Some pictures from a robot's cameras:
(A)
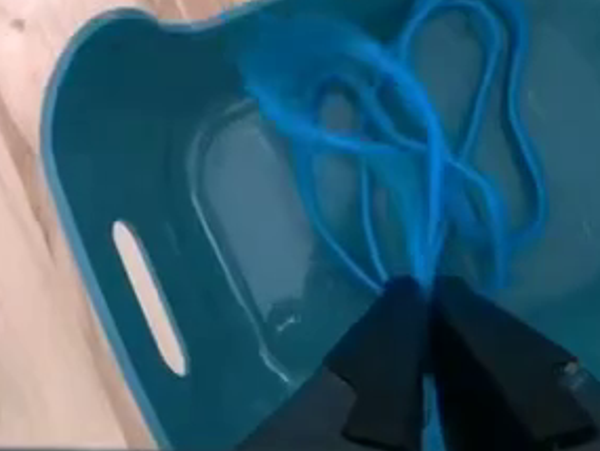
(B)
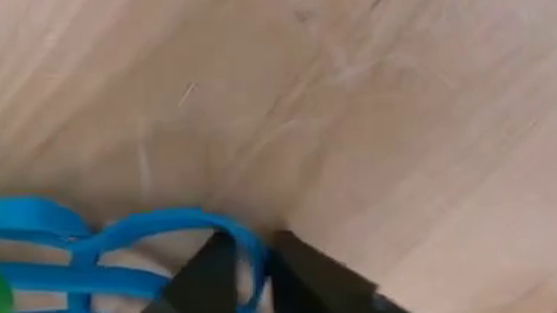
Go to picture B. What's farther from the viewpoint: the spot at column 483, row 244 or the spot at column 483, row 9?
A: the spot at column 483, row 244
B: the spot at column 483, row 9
A
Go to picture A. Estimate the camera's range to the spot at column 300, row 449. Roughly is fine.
6 centimeters
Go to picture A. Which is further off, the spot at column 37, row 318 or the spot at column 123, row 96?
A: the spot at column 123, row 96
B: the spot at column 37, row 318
B
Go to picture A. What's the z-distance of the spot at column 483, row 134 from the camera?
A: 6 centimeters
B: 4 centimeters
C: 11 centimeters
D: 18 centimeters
D
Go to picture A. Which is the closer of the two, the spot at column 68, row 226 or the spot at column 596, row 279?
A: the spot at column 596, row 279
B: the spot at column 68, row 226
B
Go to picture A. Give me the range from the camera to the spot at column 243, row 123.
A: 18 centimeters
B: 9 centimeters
A
